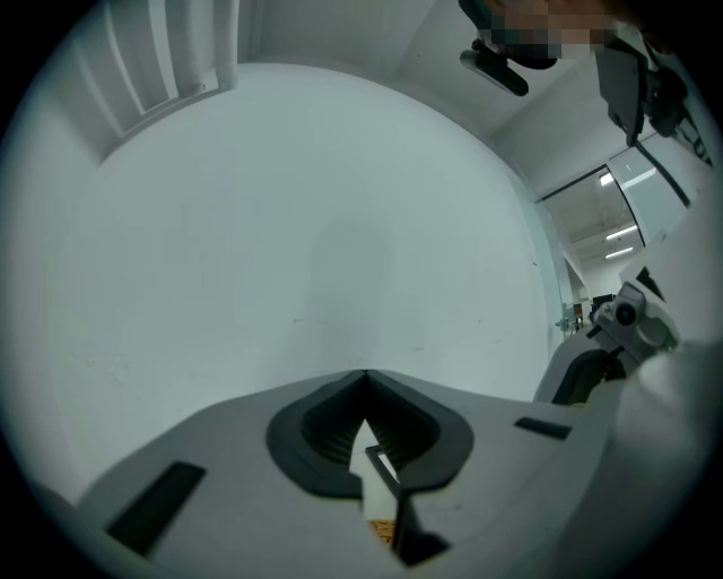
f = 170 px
additional distance pixel (x=496, y=214) beyond pixel (x=381, y=130) - 0.157m
depth of pixel (x=515, y=334) - 0.548m
depth reading for pixel (x=503, y=197) - 0.771m
pixel (x=470, y=292)–pixel (x=515, y=334) distance - 0.347m
estimated depth of pixel (x=443, y=267) - 0.463m
pixel (x=496, y=214) to pixel (x=504, y=352) dist - 0.641m
range pixel (x=381, y=130) to pixel (x=503, y=197) - 0.812m
